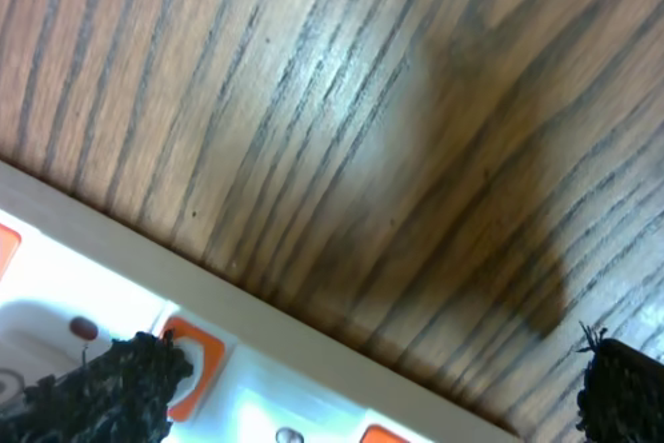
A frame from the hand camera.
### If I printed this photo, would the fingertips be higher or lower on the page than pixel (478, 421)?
Higher.

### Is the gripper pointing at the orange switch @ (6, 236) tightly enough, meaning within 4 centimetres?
No.

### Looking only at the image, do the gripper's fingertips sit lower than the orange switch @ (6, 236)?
Yes.

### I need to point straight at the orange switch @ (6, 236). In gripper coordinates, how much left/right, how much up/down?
Left 89 millimetres, up 21 millimetres.

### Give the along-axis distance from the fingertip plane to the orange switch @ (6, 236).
16 millimetres.

